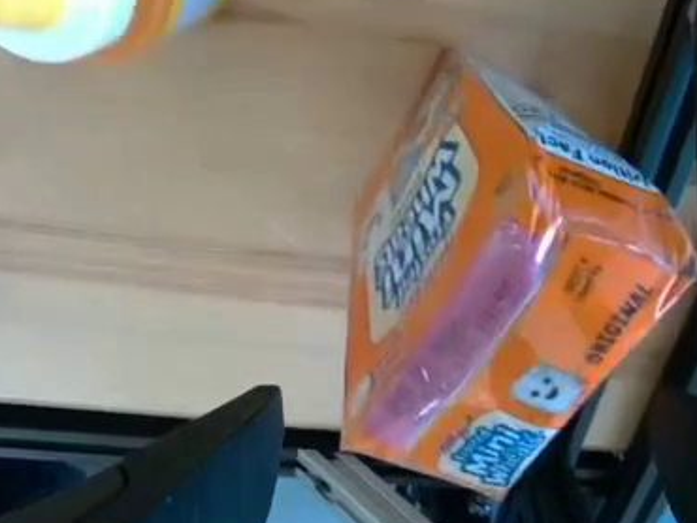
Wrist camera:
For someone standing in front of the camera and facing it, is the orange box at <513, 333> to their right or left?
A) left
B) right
A
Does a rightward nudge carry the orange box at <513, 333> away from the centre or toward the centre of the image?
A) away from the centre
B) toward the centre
A
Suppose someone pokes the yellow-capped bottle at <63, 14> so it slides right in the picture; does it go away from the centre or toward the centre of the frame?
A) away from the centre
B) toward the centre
B
